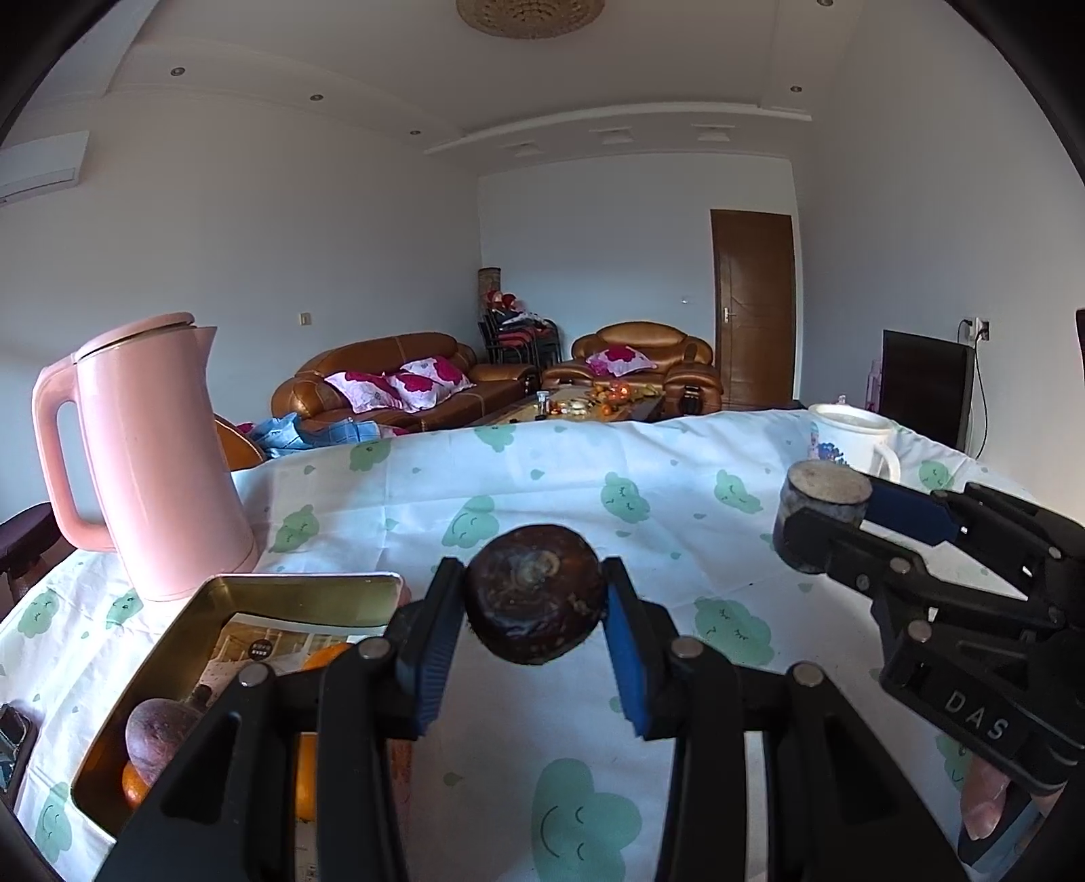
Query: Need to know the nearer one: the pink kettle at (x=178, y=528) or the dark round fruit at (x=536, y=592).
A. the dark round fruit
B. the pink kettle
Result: A
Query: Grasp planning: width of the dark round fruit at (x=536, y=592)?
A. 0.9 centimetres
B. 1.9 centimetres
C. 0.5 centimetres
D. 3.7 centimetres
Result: D
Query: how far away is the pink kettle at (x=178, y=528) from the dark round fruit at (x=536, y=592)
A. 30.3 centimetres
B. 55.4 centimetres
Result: A
